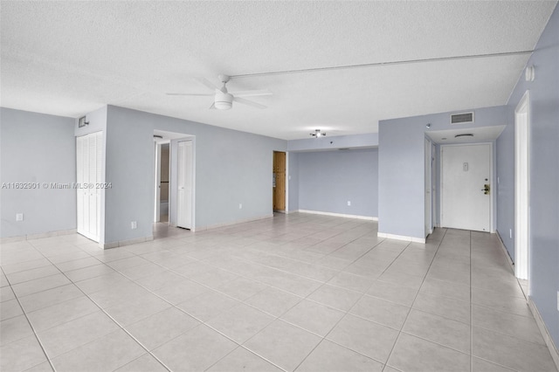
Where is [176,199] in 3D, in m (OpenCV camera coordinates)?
(-2.47, 0.33, 6.58)

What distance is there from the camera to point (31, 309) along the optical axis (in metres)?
2.52

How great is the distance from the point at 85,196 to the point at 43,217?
2.70ft

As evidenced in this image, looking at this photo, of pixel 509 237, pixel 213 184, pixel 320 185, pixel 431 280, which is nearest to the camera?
pixel 431 280

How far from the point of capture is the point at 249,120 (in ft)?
18.5

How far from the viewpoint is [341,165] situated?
847 centimetres

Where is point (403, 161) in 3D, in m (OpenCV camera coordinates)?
(2.37, -0.48, 5.25)

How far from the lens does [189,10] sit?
1.91 metres

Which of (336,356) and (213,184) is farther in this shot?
(213,184)

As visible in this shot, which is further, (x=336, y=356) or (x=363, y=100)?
(x=363, y=100)

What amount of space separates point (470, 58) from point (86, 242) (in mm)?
6210

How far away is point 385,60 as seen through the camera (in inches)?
107

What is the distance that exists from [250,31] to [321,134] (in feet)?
17.0

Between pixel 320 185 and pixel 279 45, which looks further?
pixel 320 185

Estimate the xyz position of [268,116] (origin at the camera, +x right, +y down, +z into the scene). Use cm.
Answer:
(-21, -134, 527)

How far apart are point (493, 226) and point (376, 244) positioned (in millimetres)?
3024

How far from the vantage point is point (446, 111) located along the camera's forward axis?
473 cm

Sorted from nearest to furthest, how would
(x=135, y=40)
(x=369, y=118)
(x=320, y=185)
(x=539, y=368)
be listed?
(x=539, y=368)
(x=135, y=40)
(x=369, y=118)
(x=320, y=185)

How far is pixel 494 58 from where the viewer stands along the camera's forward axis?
8.79ft

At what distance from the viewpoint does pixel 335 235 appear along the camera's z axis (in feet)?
19.0

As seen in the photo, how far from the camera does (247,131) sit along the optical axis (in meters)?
7.08

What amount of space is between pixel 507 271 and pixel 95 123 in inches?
265

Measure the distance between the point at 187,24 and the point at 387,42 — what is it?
5.40ft
